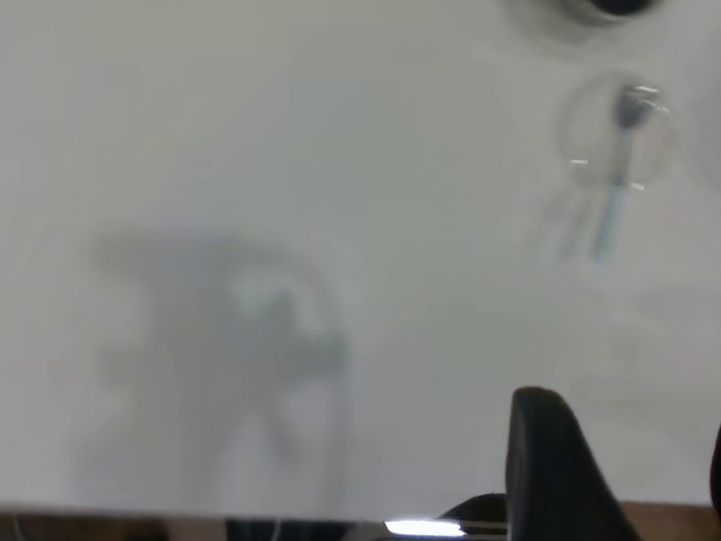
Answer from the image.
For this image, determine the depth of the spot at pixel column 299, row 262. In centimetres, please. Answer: It's 51.5 cm away.
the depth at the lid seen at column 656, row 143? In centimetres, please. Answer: That's 55.1 cm.
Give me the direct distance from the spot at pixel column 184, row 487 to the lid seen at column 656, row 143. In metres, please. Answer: Roughly 0.432 m in a straight line.
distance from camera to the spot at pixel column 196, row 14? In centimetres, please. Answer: I'd estimate 50.6 cm.
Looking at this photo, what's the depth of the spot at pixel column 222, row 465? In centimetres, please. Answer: Somewhere near 50.8 cm.
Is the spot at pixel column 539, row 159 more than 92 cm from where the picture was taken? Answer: Nope.
